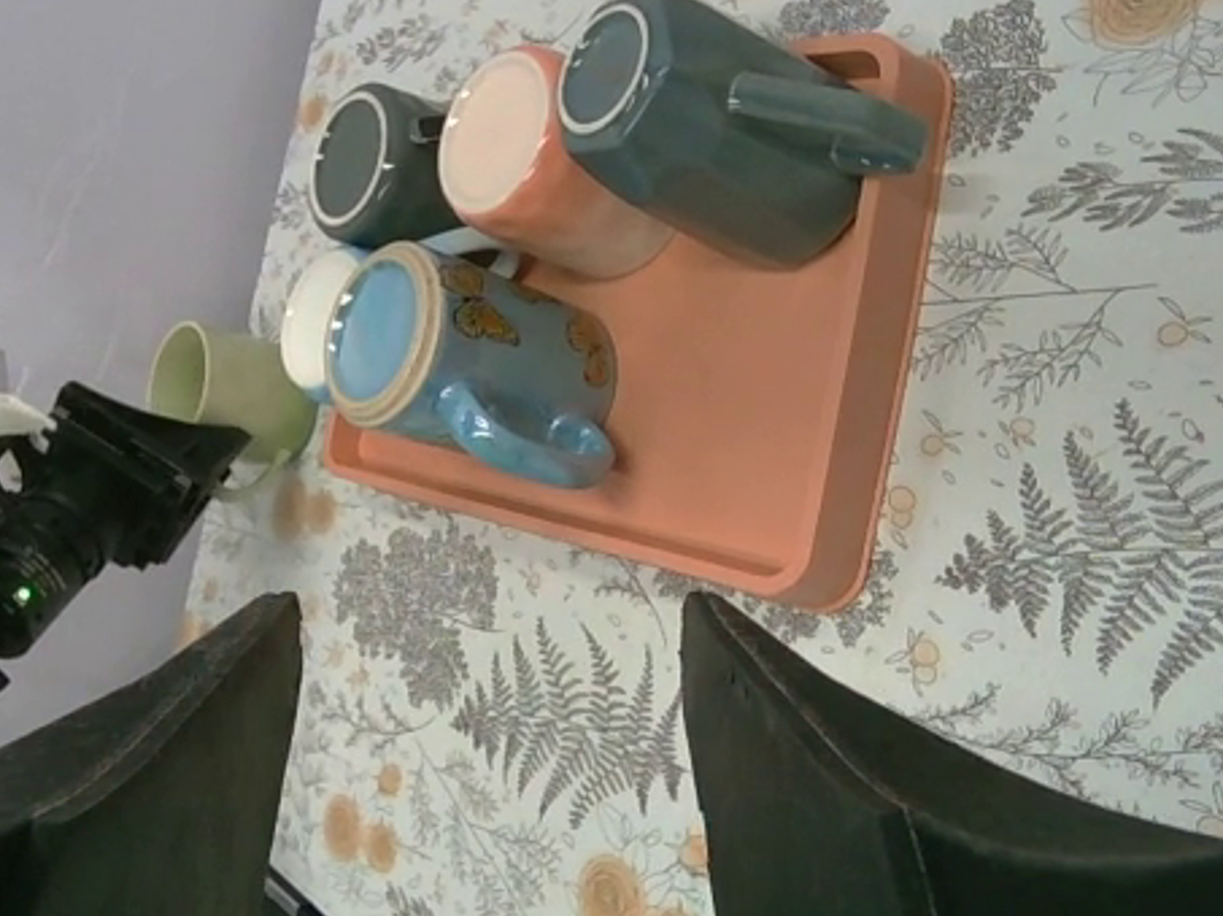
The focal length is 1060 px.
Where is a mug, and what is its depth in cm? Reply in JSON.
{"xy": [457, 358], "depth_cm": 44.6}
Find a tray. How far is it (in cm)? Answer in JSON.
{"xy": [757, 374], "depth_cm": 45.3}
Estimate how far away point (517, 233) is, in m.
0.47
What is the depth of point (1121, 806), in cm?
34.4
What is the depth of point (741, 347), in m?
0.46
